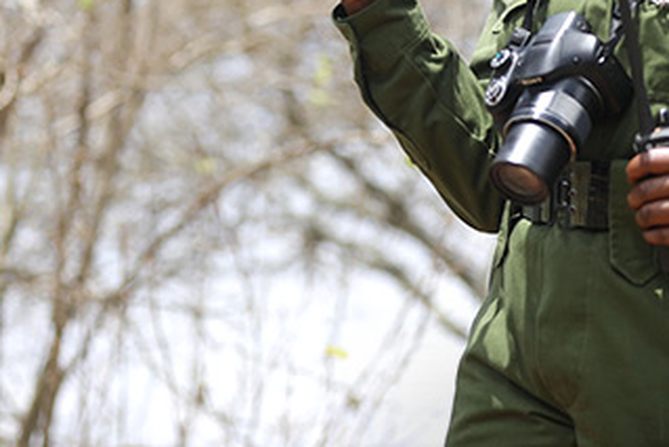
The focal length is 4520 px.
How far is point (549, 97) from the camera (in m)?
4.12
